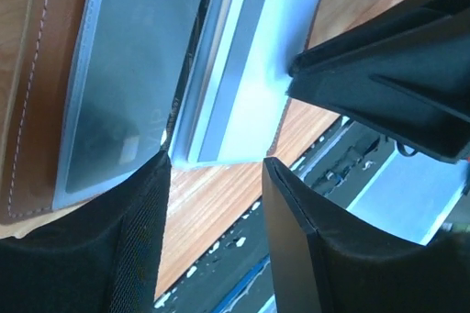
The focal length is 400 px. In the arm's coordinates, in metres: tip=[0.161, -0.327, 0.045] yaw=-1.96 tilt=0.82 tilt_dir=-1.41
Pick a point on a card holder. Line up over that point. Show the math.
Card holder: pixel (28, 195)
Where the gripper would land: (173, 131)
Offset right in the picture ~ -0.059 m
Offset up in the picture ~ -0.007 m
Picture right, in the arm's axes = (cos(yaw), sin(yaw)) = (cos(-1.96), sin(-1.96)) = (-0.379, -0.925)
Picture up, in the arm's axes = (-sin(yaw), cos(yaw)) = (0.925, -0.379)
Move = offset right * picture right + offset up * picture up = -0.059 * (-0.379, -0.925) + (-0.007) * (0.925, -0.379) = (0.016, 0.057) m
New position = tip + move = (0.161, -0.327) + (0.016, 0.057) = (0.177, -0.270) m
Length of the move = sqrt(0.016**2 + 0.057**2) = 0.059 m
Already lined up (within 0.02 m)? 0.059 >= 0.02, so no
